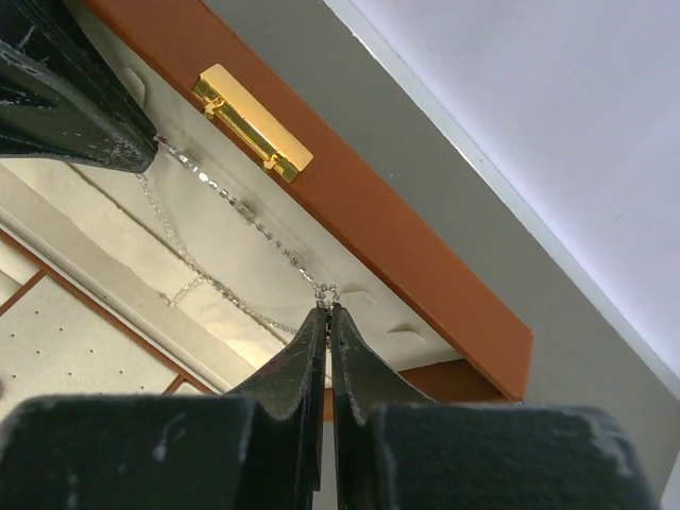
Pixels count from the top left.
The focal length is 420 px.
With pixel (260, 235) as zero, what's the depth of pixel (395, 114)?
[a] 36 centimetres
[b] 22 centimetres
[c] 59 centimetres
[b]
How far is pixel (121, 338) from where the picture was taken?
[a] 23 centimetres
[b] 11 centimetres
[a]
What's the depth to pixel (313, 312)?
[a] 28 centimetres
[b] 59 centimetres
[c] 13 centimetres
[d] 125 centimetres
[c]
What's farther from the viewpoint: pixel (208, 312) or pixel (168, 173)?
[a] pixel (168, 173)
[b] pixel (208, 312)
[b]
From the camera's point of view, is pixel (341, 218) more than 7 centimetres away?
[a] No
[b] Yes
[b]
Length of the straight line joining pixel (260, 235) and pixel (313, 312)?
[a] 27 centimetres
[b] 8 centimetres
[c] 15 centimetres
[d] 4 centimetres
[d]
